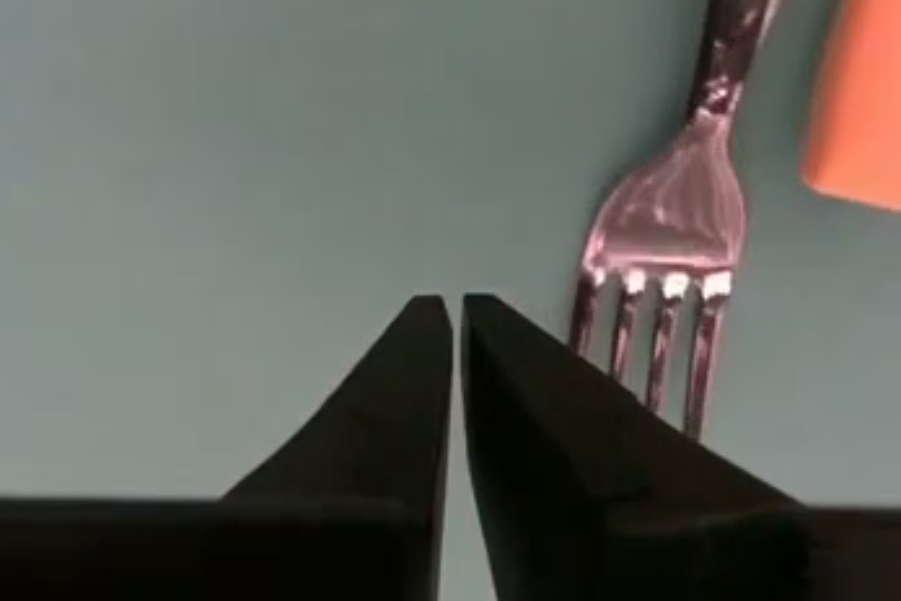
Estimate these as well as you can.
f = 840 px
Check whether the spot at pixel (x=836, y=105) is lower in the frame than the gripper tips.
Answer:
No.
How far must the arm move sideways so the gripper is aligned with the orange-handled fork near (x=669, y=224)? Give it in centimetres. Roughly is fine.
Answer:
Roughly 4 cm to the right.
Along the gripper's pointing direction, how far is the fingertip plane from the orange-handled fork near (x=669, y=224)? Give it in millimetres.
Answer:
Looks like 25 mm.
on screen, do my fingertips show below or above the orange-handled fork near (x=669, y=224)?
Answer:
The fingertips appear below the orange-handled fork near (x=669, y=224) in the picture.
